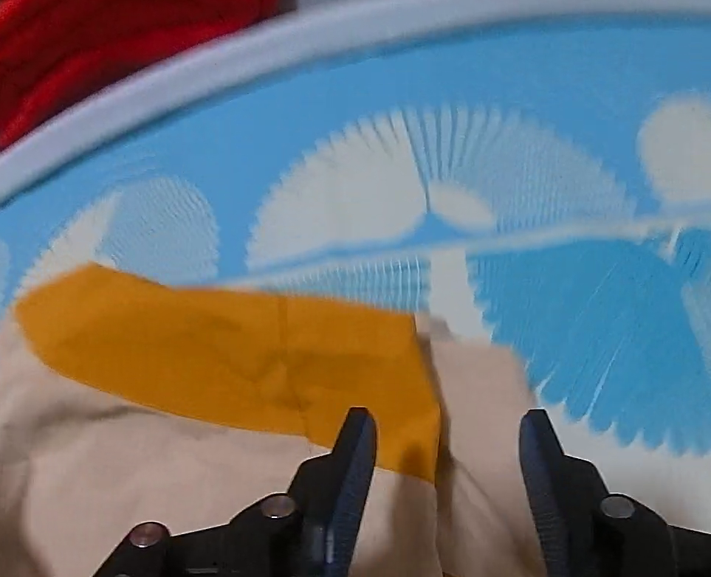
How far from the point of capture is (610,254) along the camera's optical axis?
24.0 centimetres

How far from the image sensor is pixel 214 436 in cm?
15.3

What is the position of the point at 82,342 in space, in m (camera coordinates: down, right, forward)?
(0.022, -0.122, 0.174)

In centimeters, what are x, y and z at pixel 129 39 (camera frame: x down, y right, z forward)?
(-35.1, -34.3, 52.8)

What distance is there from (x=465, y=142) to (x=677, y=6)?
46.6 centimetres

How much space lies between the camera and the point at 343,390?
147 millimetres

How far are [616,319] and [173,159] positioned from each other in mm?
404

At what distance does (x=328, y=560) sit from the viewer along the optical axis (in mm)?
68

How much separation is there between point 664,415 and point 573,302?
0.263 feet

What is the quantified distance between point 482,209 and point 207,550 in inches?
10.18

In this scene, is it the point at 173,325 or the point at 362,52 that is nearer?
the point at 173,325

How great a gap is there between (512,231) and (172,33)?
0.552 metres

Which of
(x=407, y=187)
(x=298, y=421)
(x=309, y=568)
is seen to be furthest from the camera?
(x=407, y=187)

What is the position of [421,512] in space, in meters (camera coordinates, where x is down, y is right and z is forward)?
(0.063, 0.017, 0.117)

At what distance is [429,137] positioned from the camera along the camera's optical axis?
0.339m

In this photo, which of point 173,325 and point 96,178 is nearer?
point 173,325

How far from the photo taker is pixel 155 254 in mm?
331

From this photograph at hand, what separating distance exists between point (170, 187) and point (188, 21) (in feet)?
1.044

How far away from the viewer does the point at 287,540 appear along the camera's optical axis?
72mm

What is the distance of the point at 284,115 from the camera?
410 millimetres

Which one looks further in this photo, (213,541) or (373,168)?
(373,168)

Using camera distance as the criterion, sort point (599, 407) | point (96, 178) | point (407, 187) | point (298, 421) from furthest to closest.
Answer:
point (96, 178), point (407, 187), point (599, 407), point (298, 421)

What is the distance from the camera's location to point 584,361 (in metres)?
0.207
